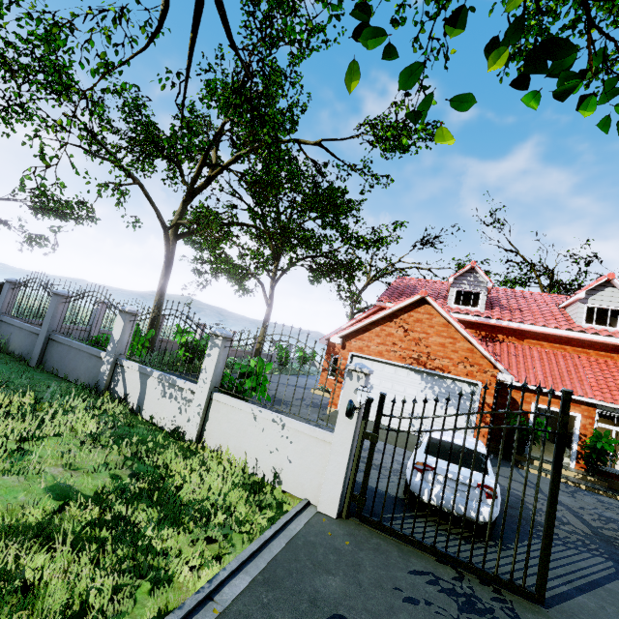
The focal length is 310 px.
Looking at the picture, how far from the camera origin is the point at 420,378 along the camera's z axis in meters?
12.4

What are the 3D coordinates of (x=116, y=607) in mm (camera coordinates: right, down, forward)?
(-1697, 2625, 2723)

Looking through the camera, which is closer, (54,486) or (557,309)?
(54,486)

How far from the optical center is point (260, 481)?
5.84m

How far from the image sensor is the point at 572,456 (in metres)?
13.0

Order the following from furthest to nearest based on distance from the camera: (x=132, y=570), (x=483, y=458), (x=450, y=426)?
(x=450, y=426) > (x=483, y=458) > (x=132, y=570)

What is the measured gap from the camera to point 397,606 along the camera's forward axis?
11.9 ft

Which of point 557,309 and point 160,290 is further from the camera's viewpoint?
point 557,309

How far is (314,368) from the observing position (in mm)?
36094

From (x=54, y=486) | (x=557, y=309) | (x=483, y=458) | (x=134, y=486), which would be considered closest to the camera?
(x=54, y=486)

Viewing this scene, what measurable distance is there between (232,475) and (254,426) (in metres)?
1.11

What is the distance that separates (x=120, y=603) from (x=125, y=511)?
123 cm

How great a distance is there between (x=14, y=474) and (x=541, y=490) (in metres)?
12.9

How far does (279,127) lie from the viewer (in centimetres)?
758

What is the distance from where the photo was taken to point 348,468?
18.0 ft

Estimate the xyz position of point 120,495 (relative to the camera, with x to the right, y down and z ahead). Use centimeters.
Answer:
(-263, 259, 430)

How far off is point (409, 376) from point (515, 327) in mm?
7826

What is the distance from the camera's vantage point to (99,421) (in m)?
6.21

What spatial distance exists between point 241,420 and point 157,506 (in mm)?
2232

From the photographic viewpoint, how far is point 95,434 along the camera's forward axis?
5.57 meters

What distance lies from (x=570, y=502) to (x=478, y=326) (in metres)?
9.45

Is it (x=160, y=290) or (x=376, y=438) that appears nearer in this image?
(x=376, y=438)

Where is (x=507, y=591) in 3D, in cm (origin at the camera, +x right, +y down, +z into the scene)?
(279, 398, 437)
